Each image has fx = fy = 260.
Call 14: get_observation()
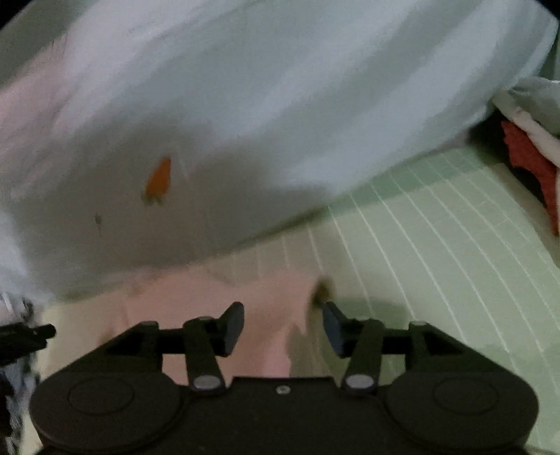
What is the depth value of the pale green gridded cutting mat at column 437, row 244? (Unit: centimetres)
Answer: 26.1 cm
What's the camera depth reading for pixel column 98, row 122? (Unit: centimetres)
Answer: 18.6 cm
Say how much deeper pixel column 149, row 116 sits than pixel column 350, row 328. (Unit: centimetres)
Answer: 10.2 cm
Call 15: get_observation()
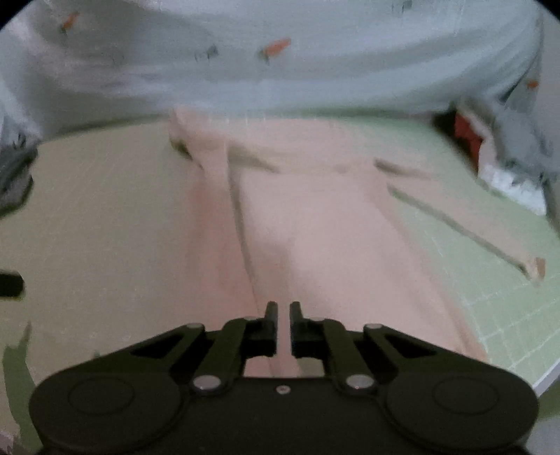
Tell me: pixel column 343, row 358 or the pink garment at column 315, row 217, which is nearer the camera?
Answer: pixel column 343, row 358
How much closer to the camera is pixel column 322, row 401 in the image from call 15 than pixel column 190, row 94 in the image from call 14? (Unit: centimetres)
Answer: 14.4 cm
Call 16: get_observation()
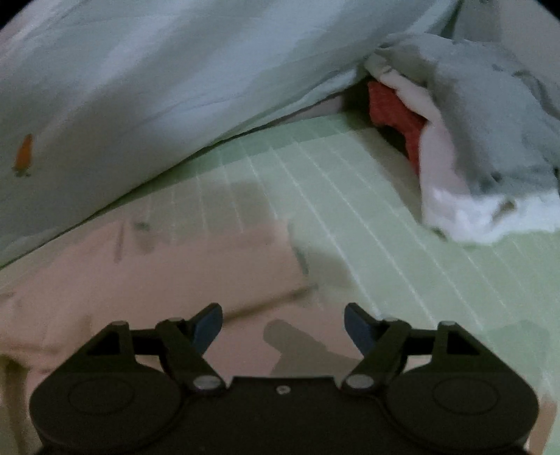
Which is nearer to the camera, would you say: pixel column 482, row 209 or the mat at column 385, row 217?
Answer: pixel column 482, row 209
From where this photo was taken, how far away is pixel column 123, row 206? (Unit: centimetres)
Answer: 31.1 cm
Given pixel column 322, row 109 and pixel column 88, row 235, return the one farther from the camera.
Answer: pixel column 322, row 109
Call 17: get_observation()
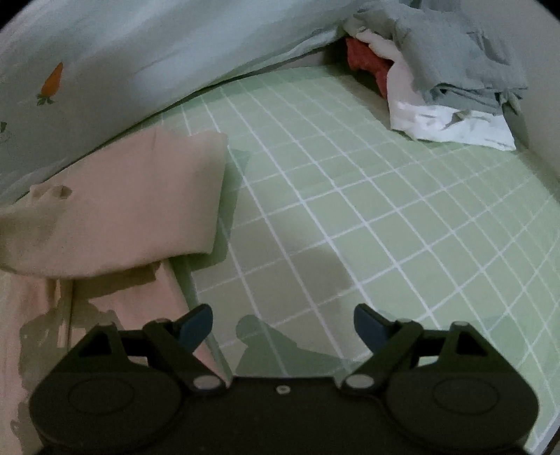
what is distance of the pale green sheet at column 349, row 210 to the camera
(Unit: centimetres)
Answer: 21.6 cm
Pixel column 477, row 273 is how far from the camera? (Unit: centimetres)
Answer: 17.3 cm
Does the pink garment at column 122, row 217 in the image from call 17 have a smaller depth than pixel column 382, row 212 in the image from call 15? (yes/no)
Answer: yes
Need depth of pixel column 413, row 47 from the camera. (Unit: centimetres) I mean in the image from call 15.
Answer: 36.4 cm
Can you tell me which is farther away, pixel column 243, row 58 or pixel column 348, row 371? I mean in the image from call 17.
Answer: pixel column 243, row 58
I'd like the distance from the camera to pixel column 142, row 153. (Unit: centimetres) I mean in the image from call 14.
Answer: 22.5 cm
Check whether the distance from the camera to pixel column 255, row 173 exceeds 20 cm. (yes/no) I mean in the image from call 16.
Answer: yes
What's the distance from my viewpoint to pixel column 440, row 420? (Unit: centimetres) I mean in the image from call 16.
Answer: 3.7 cm
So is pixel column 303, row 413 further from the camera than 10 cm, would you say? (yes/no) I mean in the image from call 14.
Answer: no
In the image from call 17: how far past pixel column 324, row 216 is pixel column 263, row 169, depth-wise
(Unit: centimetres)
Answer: 3.8 cm
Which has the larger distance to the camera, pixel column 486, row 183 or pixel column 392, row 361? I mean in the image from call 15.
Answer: pixel column 486, row 183
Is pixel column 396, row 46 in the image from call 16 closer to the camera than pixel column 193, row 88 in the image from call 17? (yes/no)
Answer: yes
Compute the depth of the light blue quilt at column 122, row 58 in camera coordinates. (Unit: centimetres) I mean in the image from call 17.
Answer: 23.0 cm
